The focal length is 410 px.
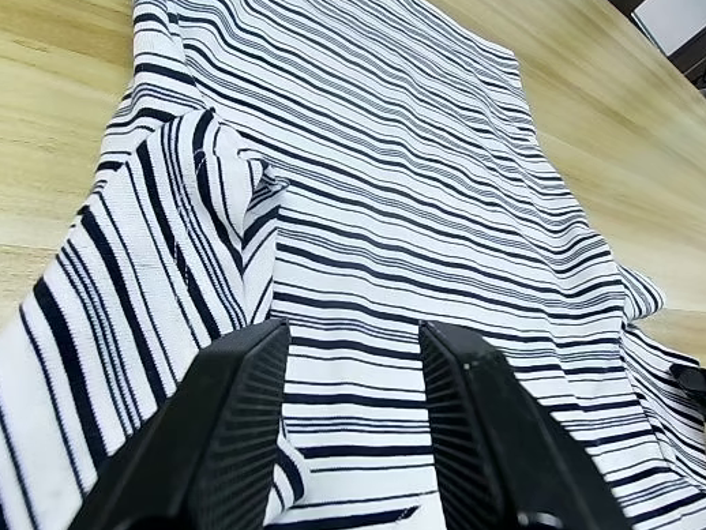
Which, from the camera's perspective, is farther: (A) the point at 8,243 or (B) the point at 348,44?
(B) the point at 348,44

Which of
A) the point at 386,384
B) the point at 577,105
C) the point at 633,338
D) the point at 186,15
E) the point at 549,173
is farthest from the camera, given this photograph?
the point at 577,105

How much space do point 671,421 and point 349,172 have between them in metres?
0.253

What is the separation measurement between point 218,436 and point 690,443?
1.039ft

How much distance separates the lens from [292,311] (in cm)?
15.5

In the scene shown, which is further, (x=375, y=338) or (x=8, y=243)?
(x=375, y=338)

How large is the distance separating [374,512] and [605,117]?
1.826 feet

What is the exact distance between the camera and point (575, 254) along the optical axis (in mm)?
295

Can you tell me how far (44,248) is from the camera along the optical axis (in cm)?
12.2

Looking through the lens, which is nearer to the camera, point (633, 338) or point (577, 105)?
point (633, 338)

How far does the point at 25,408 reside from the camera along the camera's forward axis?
0.097m

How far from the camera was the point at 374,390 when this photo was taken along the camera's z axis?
0.518 feet

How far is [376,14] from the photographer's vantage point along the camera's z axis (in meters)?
0.321

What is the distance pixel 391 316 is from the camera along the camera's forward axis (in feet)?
0.601

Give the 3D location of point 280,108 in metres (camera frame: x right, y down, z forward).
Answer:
(-0.036, -0.077, 0.216)

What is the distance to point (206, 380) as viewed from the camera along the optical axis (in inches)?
2.62

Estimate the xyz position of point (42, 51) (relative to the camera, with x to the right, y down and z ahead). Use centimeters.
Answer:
(-11.4, -7.8, 16.5)

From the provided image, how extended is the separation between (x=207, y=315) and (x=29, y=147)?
7.8 centimetres

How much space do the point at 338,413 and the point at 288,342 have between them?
2.30 inches

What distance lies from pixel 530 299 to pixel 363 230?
4.66 inches

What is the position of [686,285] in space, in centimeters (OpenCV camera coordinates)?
(32.6, 2.0, 39.4)

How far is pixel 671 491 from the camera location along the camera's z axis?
21.1cm

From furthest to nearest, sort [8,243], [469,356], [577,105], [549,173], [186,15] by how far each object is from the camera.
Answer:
[577,105] > [549,173] > [186,15] > [8,243] > [469,356]
